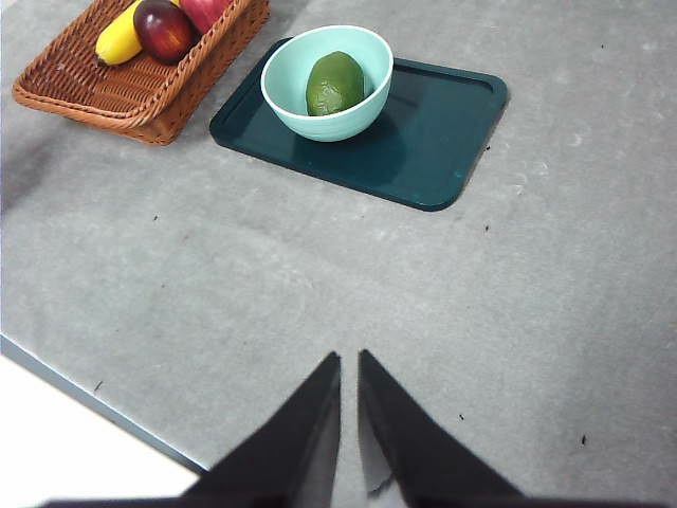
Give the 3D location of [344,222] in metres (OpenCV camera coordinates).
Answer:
(-0.002, -0.026, 0.416)

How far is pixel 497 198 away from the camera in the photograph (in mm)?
403

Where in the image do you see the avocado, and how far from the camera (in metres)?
(334, 82), 0.424 metres

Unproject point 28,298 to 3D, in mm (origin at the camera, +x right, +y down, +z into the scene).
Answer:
(-283, 41, 425)

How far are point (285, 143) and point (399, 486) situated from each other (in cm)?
43.3

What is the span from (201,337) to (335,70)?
25.9 centimetres

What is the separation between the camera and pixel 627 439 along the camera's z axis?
0.296 meters

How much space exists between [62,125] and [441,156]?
0.429 meters

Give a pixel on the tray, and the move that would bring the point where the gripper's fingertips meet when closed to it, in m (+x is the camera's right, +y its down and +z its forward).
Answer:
[444,137], offset (0.089, -0.137, 0.319)

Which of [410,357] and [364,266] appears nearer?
[410,357]

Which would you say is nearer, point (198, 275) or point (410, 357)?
point (410, 357)

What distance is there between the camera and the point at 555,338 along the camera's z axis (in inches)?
13.19

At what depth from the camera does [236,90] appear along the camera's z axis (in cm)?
52.4

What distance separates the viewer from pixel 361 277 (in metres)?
0.384

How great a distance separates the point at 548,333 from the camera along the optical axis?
0.338 metres

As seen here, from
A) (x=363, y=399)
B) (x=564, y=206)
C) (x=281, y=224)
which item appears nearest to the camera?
(x=363, y=399)

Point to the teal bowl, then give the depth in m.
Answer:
[323,122], 0.406 m

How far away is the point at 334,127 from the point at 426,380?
8.83 inches

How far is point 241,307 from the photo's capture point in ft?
1.268

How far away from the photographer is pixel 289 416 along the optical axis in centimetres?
8.8
